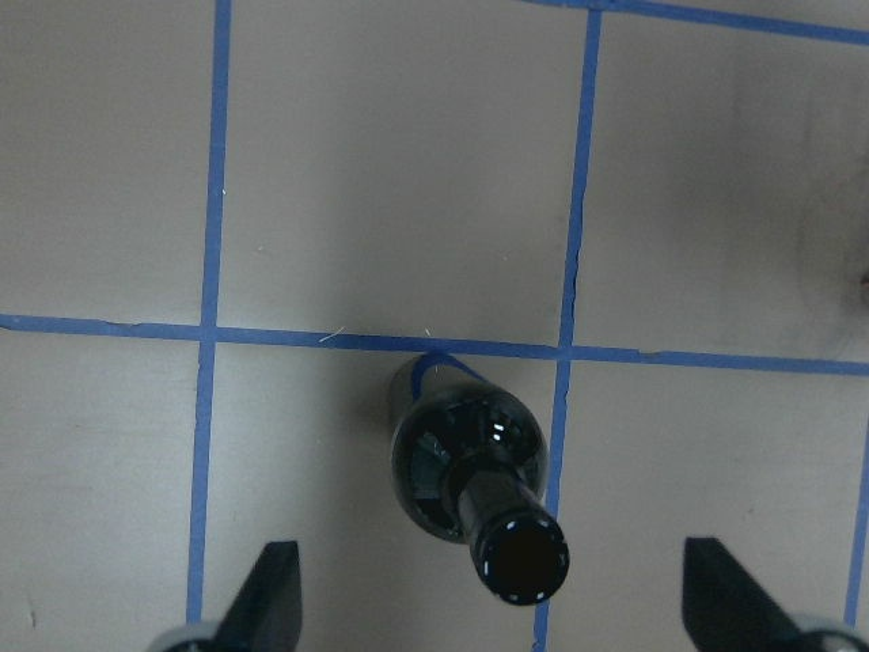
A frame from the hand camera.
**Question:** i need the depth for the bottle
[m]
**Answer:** roughly 0.253 m

